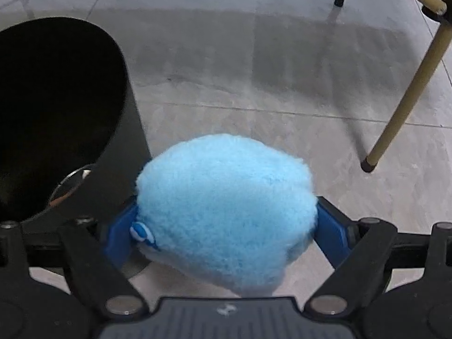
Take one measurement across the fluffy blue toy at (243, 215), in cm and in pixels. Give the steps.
True size ≈ 6.9 cm
Edge pixels: (140, 174), (309, 242)
Size in the image = √((309 - 140)² + (242 - 174)²) = 182 px
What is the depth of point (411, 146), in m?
0.542
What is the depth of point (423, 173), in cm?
51.1
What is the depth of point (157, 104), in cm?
58.0
